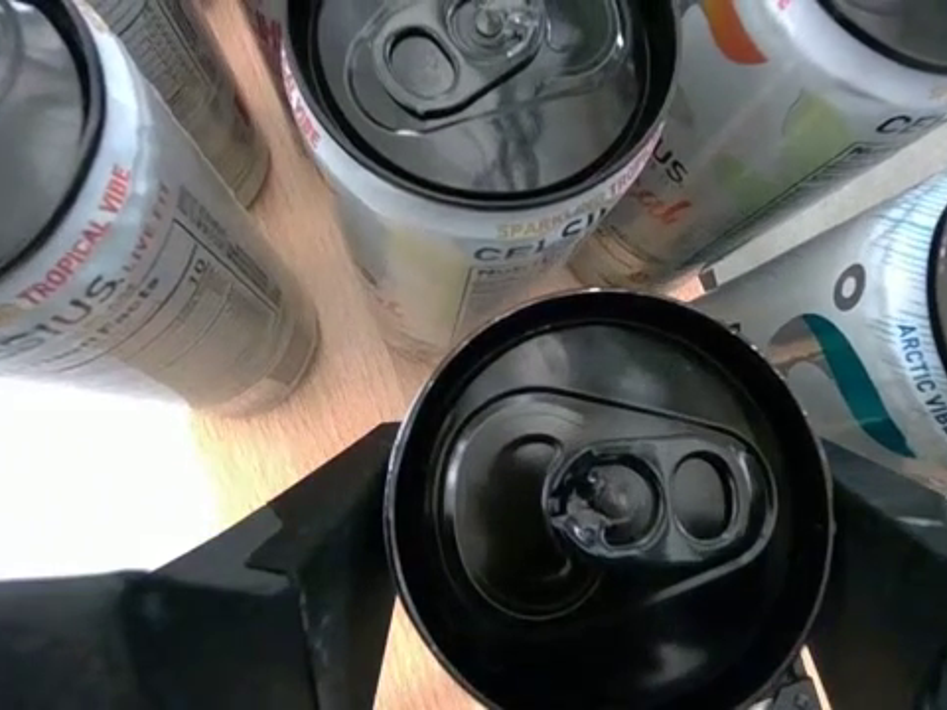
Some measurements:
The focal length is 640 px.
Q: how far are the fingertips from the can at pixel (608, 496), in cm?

3.1 centimeters

